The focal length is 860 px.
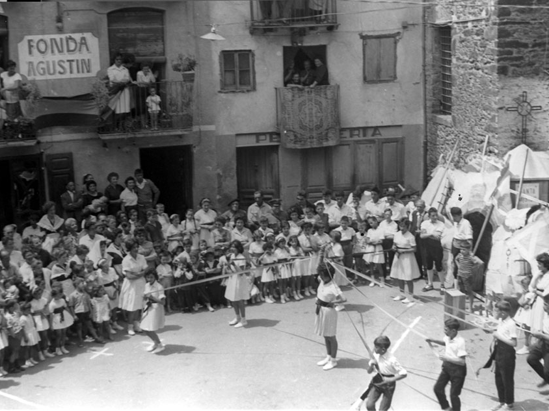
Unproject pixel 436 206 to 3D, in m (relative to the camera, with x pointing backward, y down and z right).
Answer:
(-18.46, 0.03, 3.47)

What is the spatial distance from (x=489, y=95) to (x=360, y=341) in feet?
21.9

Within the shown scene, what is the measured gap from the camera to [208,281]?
50.5 feet

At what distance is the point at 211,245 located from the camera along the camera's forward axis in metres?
16.6

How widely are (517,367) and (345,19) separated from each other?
10069 mm

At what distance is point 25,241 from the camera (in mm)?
15044

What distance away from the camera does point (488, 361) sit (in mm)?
11916

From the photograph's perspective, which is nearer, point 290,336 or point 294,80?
point 290,336

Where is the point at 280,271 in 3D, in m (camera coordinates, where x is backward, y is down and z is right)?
(-15.88, 1.22, 0.10)

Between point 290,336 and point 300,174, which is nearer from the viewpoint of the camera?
point 290,336

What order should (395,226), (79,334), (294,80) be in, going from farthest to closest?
(294,80)
(395,226)
(79,334)

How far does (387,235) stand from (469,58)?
4.55 metres

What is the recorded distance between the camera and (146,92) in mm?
18576

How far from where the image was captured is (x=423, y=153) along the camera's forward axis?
20.9 m

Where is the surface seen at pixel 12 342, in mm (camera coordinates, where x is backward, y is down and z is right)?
(-12575, 1998, -3821)

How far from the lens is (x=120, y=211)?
17826mm

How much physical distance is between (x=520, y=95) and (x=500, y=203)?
2.38 metres

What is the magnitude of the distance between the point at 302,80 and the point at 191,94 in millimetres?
2673

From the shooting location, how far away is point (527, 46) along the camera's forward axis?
17379mm

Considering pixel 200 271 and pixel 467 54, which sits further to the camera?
pixel 467 54

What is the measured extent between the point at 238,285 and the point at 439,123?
805cm

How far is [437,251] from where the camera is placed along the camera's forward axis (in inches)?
640

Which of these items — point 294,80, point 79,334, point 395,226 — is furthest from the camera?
point 294,80
